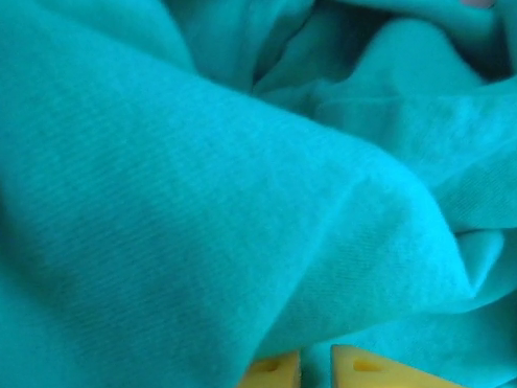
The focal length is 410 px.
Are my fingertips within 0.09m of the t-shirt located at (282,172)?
yep
